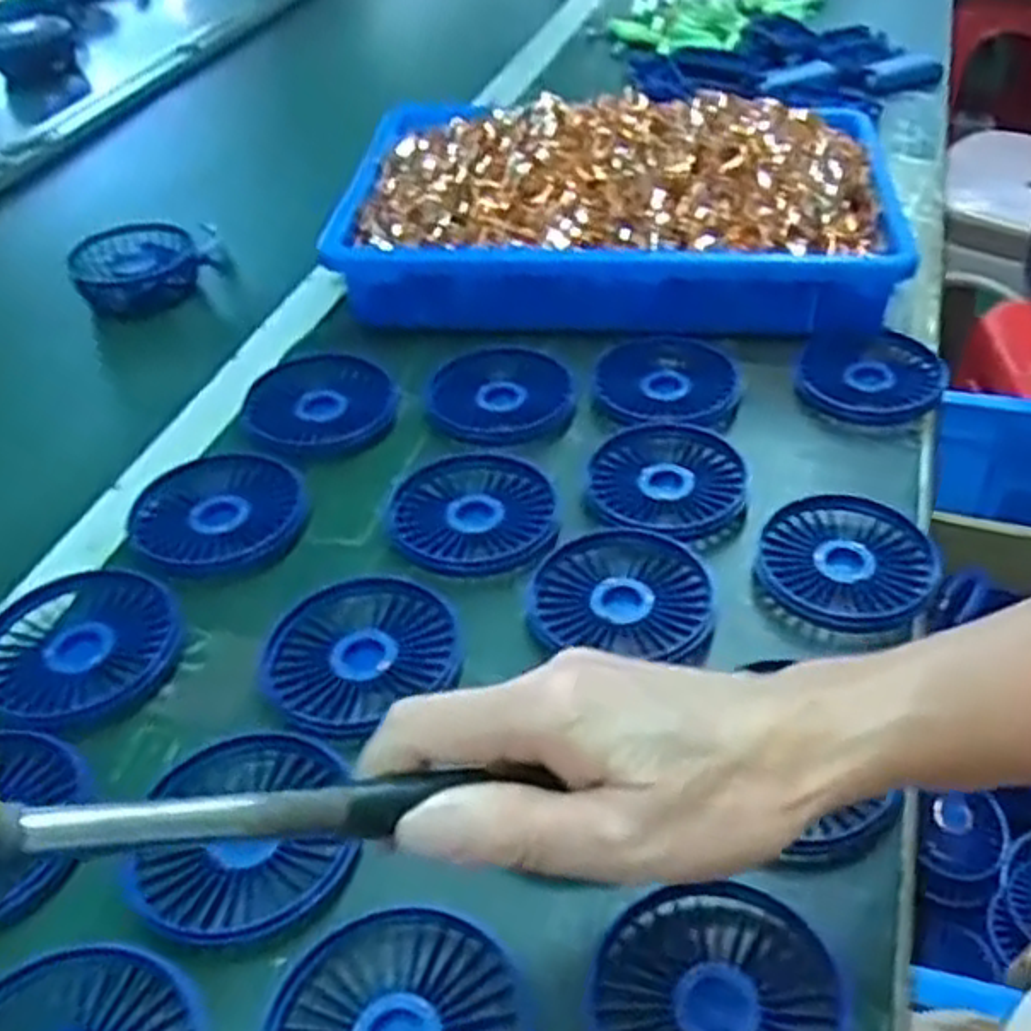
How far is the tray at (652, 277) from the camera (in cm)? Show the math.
Edge pixels: (315, 244), (918, 252)
True span ≈ 42.2 cm
Apparent span = sqrt((918 - 315)^2 + (252 - 244)^2) = 603 px
Focal length ≈ 1050 px
Depth = focal length * true span / apparent span = 1050 * 42.2 / 603 = 73.5 cm
